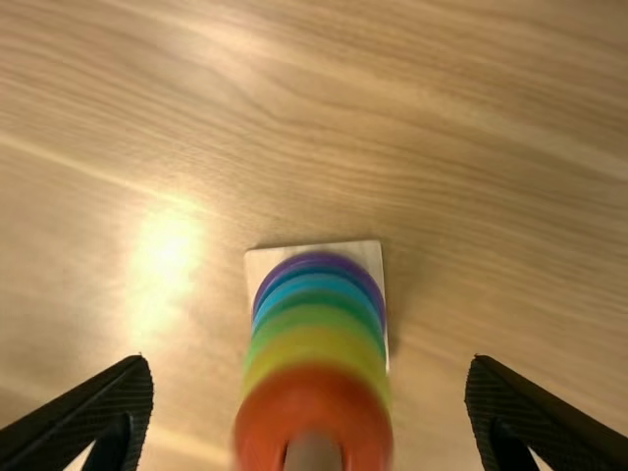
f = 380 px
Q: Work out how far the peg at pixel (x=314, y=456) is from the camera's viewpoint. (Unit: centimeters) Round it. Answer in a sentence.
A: From where the picture was taken, the peg at pixel (x=314, y=456) is about 9 cm away.
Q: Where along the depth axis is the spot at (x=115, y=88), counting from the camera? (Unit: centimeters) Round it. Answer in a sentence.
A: The range from the camera to the spot at (x=115, y=88) is 25 cm.
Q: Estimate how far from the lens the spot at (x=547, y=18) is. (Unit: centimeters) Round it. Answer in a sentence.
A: Relative to the camera, the spot at (x=547, y=18) sits at a depth of 23 cm.
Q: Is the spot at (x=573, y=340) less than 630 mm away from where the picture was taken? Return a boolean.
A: true
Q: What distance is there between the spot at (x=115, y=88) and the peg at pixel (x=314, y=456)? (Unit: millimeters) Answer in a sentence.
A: A string stretched from the spot at (x=115, y=88) to the peg at pixel (x=314, y=456) would measure 251 mm.
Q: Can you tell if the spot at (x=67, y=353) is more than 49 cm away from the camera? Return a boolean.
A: false
